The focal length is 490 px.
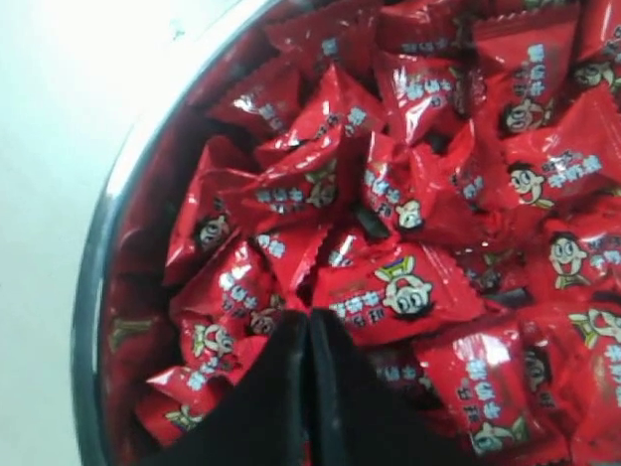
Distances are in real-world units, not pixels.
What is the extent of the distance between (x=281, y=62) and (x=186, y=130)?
35 millimetres

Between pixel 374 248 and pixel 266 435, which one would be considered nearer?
pixel 266 435

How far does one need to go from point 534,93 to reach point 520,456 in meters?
0.098

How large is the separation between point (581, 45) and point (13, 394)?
0.712 feet

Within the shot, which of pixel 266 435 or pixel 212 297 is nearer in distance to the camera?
pixel 266 435

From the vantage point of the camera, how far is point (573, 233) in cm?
14.0

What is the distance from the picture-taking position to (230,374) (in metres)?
0.142

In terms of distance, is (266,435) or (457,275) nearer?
(266,435)

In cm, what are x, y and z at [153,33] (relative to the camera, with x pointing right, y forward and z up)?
(-5.8, 17.9, 7.4)

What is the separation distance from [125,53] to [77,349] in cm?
10.9

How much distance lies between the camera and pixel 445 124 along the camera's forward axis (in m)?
0.145

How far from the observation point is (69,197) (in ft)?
0.591

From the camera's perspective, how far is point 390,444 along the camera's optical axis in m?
0.066

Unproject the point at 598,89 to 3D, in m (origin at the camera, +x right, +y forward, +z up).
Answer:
(0.079, 0.134, 0.039)

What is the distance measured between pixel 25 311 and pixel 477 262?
6.17 inches

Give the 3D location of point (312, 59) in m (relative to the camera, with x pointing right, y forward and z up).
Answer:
(0.001, 0.136, 0.049)

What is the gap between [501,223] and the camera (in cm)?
14.0

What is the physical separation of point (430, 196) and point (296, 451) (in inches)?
2.93

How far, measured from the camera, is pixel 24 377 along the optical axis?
0.584 feet

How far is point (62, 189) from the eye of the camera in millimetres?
181

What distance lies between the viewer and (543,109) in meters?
0.142
